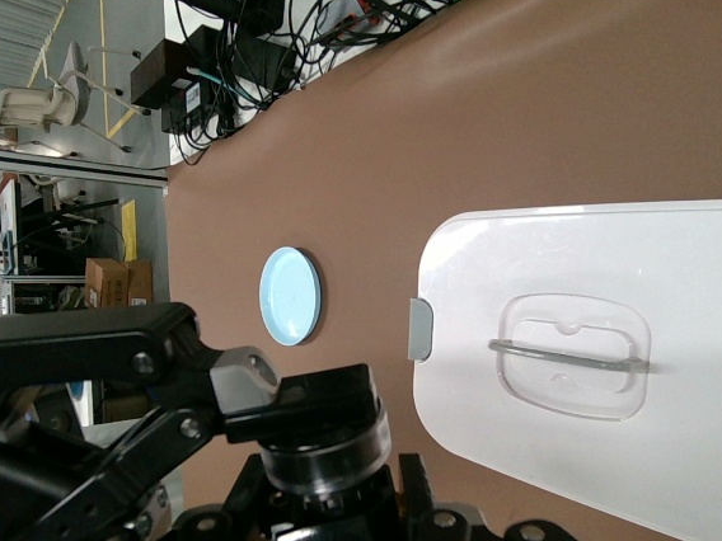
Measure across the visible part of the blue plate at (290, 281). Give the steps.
Physical span ≈ 18.0 cm
Edges: (290, 248), (290, 344)
Span in pixels = 344 − 248 = 96 px
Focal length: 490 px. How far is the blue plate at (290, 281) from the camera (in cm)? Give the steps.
Depth = focal length × physical span ÷ span in pixels = 490 × 18.0 ÷ 96 = 91.9 cm
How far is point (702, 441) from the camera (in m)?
0.33
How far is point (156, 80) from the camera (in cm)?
111.1
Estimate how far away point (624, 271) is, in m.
0.36
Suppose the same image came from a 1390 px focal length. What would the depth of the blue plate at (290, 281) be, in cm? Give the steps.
Depth = focal length × physical span ÷ span in pixels = 1390 × 18.0 ÷ 96 = 260.6 cm
